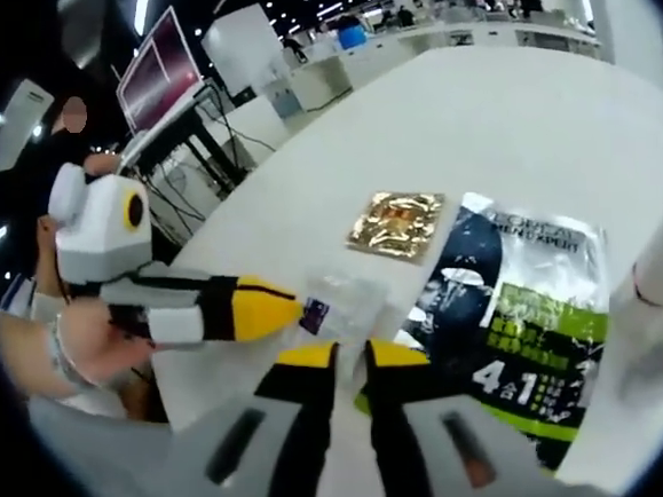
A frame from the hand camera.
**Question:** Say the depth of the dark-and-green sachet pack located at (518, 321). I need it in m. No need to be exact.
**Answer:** Estimated at 0.09 metres.

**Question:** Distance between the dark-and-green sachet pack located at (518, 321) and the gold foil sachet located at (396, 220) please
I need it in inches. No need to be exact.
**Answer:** Straight line: 5 inches.

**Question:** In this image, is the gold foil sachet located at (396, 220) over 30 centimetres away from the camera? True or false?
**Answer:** false

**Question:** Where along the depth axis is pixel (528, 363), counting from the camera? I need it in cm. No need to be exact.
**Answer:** Its depth is about 8 centimetres.

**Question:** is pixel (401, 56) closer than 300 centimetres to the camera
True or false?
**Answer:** true

